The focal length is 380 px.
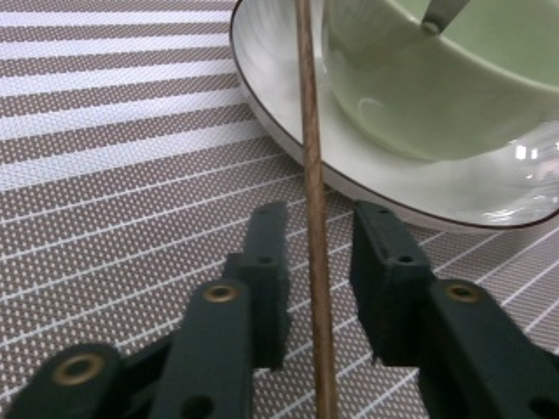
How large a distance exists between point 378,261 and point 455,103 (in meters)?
0.080

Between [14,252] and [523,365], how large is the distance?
0.132 m

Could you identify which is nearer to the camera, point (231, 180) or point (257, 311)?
point (257, 311)

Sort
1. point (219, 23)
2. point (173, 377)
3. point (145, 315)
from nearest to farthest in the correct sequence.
point (173, 377)
point (145, 315)
point (219, 23)

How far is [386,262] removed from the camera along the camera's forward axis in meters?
0.075

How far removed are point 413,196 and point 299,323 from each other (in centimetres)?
7.9

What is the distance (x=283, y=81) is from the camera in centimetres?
19.3

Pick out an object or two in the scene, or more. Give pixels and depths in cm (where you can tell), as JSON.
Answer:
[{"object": "white saucer", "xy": [472, 187], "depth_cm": 18.6}, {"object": "striped placemat", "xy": [44, 175], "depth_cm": 13.3}, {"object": "thin brown wooden stick", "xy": [310, 175]}]

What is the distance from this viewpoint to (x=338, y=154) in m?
0.171

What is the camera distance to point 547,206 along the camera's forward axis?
16.0 cm

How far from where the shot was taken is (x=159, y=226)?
13.5 cm

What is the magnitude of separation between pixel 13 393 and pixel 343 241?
0.115 metres

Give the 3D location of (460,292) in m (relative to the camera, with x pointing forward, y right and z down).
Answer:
(0.070, 0.034, 0.016)

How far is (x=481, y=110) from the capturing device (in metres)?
0.129

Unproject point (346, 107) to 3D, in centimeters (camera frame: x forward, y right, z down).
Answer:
(16.8, 3.0, -4.5)

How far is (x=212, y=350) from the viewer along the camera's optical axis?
5.6 cm

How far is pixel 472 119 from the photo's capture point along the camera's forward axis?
13.4cm

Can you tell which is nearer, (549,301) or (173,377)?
(173,377)
